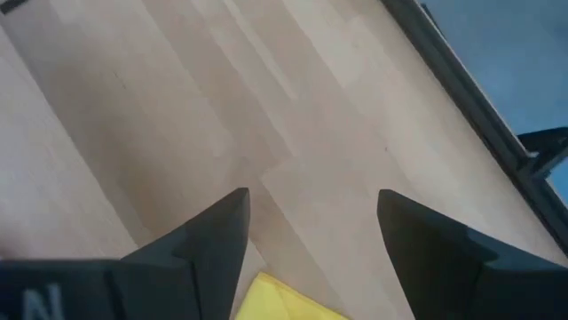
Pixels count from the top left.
<question>At what distance from the camera does the spot at pixel (422, 132) appear (millimetres)?</question>
<answer>Maybe 342mm.</answer>
<question>the spot at pixel (338, 102) vs the spot at pixel (31, 99), which is further away</question>
<answer>Farther: the spot at pixel (338, 102)</answer>
<question>From the viewpoint of this shot, is the spot at pixel (119, 196) under 600mm away?</question>
<answer>Yes</answer>
